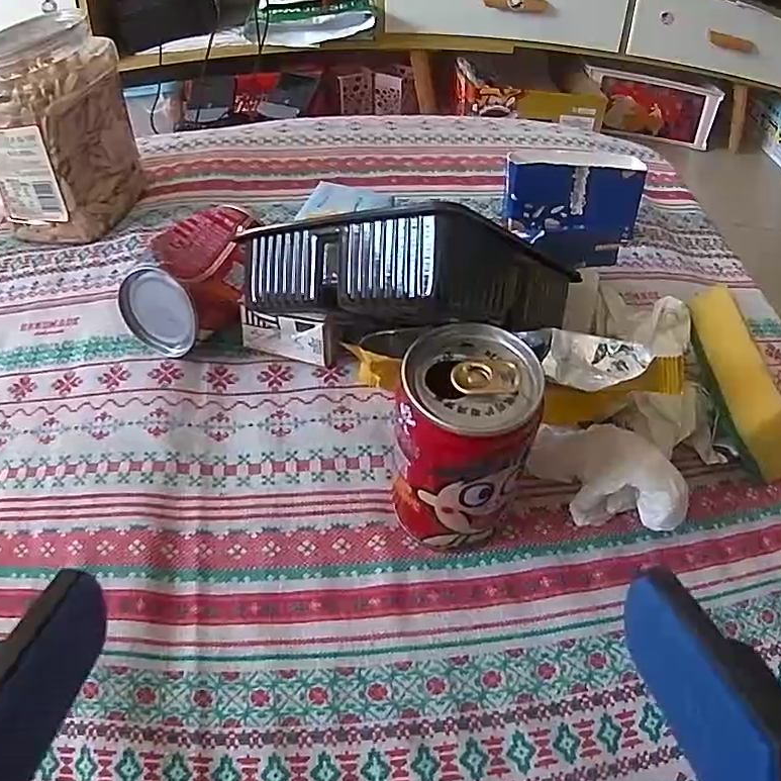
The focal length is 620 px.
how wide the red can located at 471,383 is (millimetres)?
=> about 46 millimetres
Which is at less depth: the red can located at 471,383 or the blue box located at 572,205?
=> the red can
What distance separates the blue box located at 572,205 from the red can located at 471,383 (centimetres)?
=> about 22.7 centimetres
